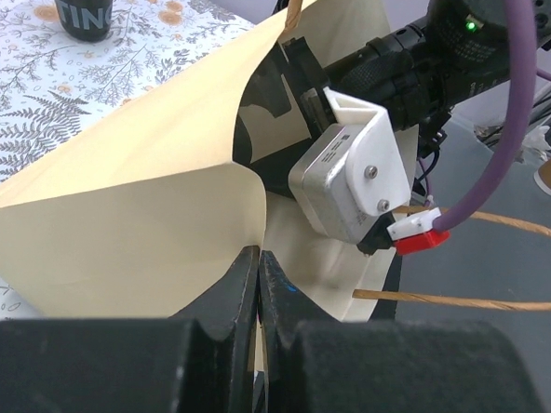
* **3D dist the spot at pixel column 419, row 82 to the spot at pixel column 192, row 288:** 7in.
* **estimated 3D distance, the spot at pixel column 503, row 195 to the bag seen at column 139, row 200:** 27in.
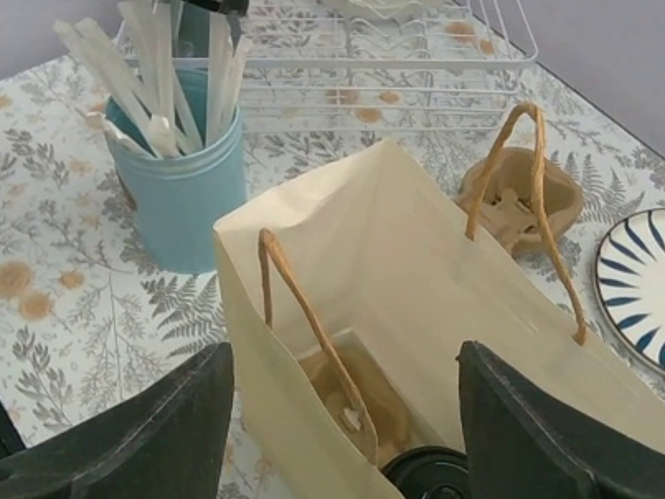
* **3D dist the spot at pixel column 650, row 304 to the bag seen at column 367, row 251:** 14in.
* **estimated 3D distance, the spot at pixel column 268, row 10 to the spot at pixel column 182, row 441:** 32in.
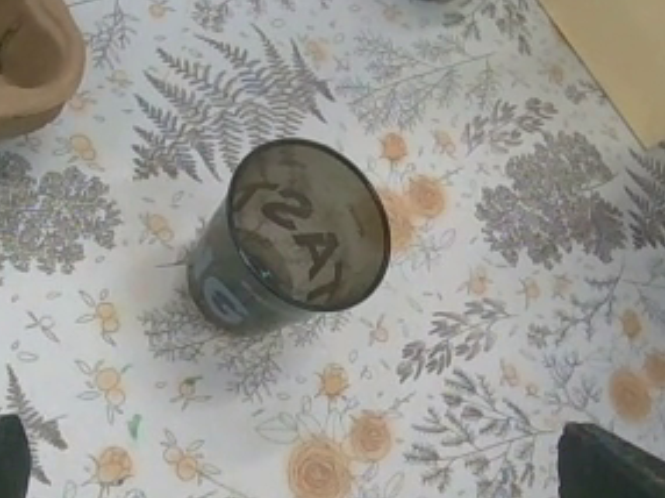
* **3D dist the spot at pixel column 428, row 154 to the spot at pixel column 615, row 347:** 8in.
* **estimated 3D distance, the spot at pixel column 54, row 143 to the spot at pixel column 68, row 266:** 3in.
